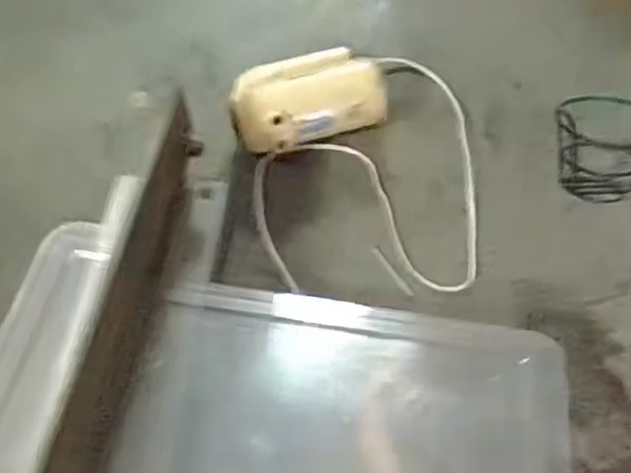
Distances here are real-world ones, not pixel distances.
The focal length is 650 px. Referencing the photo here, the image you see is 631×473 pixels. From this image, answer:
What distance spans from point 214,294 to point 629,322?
403 mm

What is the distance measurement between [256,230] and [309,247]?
64 millimetres

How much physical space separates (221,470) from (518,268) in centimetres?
34.1

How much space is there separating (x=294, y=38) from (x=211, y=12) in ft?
0.355

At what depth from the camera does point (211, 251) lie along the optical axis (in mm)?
645

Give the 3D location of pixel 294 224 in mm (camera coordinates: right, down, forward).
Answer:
(-22, -12, 675)

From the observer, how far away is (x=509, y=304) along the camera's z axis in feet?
2.072

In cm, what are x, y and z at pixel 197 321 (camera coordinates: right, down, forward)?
(-11.0, 7.9, 60.4)

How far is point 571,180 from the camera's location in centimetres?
68.8

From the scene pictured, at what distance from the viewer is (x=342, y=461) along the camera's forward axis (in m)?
0.553

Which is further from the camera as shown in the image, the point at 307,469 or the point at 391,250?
the point at 391,250

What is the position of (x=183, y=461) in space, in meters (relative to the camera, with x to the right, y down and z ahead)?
(-0.112, 0.192, 0.556)

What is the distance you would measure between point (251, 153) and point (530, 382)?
0.377 metres

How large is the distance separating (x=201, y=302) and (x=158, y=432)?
12.3 cm

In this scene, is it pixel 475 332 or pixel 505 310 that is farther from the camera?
pixel 505 310

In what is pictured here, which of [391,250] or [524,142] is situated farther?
[524,142]

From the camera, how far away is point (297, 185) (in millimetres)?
701

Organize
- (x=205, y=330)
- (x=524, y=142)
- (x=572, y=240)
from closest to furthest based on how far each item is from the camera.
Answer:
(x=205, y=330)
(x=572, y=240)
(x=524, y=142)

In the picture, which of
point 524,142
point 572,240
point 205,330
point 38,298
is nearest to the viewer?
point 38,298

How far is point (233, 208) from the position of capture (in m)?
0.693

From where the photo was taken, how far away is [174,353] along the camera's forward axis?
58.4cm

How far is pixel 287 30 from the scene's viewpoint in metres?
0.827

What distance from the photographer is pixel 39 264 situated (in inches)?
21.74
